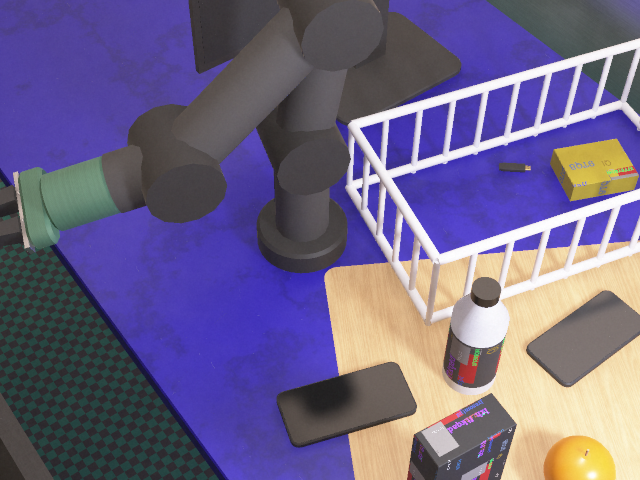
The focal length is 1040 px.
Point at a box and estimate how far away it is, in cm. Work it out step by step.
Position in the image: (594, 169)
Endpoints: (557, 176), (630, 163)
Apparent size = √((630 − 557)² + (176 − 163)²) = 74 px
Actual size ≈ 9.5 cm
Distance from the camera = focal length × actual size ÷ apparent size = 1040 × 9.5 ÷ 74 = 133.5 cm
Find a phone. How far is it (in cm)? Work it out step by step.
Position in the image: (345, 404)
Endpoints: (283, 422), (407, 385)
Apparent size = √((407 − 283)² + (422 − 385)²) = 129 px
Actual size ≈ 14.4 cm
Distance from the camera = focal length × actual size ÷ apparent size = 1040 × 14.4 ÷ 129 = 116.1 cm
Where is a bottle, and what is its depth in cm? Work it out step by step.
Position in the image: (475, 338)
Endpoints: (449, 330), (504, 340)
Apparent size = √((504 − 449)² + (340 − 330)²) = 56 px
Actual size ≈ 5.8 cm
Distance from the camera = focal length × actual size ÷ apparent size = 1040 × 5.8 ÷ 56 = 107.7 cm
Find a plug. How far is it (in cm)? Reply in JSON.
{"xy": [513, 167], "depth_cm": 137.7}
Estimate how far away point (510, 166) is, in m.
1.378
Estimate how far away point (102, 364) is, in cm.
227.0
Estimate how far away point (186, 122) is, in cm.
105.5
